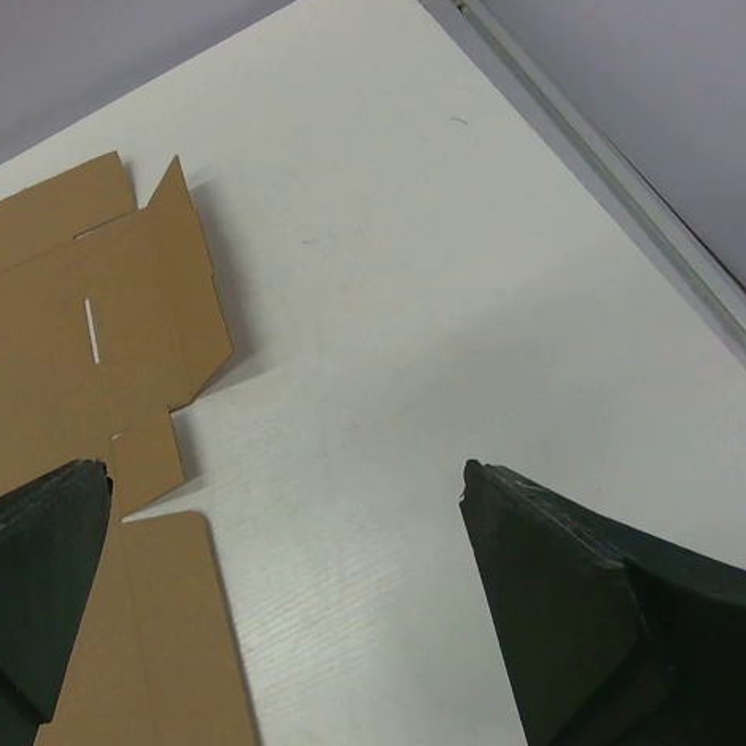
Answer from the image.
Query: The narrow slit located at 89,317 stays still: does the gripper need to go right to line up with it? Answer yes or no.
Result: No.
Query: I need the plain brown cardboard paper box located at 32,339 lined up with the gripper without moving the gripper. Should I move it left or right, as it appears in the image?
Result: Right.
